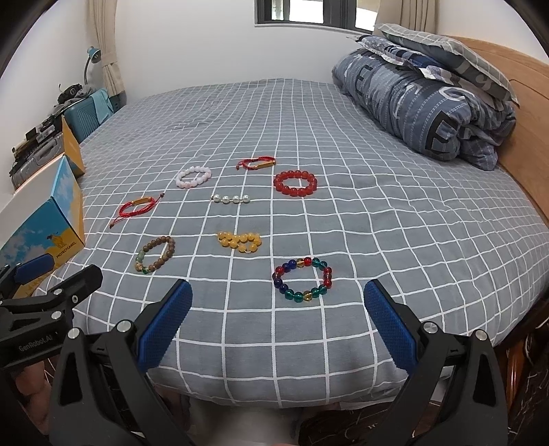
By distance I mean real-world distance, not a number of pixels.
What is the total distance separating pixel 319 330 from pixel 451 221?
303mm

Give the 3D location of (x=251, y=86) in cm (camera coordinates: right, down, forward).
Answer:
(-16.4, -75.3, 98.6)

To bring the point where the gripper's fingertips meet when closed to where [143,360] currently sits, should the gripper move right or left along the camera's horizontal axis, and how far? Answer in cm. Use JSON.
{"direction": "left", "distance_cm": 4.9}

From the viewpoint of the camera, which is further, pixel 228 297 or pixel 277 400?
pixel 228 297

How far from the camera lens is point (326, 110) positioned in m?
0.782

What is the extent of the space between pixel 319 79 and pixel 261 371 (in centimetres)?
135.7

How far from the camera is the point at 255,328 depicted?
0.186 metres

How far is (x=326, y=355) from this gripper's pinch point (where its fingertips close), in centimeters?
10.2

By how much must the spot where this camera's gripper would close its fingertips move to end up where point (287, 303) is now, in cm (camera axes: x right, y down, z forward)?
(0.5, 4.5, 7.7)

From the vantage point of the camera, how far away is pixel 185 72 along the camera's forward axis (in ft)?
3.164

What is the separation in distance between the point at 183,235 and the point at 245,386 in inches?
8.25

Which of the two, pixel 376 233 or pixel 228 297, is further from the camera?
pixel 376 233

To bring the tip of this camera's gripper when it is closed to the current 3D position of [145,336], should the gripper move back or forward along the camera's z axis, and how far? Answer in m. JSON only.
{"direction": "back", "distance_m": 0.071}

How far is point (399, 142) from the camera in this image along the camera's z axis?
0.586 meters

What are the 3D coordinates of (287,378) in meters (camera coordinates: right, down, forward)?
(0.006, 0.139, 0.153)

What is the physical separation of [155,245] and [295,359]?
23.2 cm

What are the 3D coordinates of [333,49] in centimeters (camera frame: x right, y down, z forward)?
(30.3, -100.9, 88.8)

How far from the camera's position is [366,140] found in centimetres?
55.1

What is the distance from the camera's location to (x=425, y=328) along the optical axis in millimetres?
61

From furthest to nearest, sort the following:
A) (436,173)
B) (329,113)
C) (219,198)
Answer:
(329,113) → (436,173) → (219,198)

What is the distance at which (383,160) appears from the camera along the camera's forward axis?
0.436 meters

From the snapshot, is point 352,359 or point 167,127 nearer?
point 352,359

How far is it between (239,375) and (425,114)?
0.655 meters

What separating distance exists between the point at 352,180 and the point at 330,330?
0.901 feet

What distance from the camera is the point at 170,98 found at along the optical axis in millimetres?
937

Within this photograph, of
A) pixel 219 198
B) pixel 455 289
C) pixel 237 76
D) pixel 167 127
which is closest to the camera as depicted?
pixel 455 289

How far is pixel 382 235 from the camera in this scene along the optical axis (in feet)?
0.909
